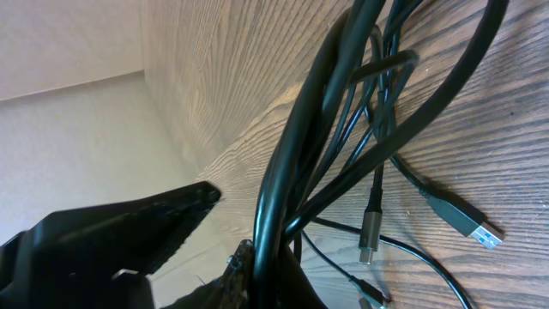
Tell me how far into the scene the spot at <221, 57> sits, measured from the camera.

35.9 centimetres

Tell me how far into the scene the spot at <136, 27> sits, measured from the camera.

66.2 centimetres

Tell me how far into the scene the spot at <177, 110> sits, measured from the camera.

69.2 centimetres

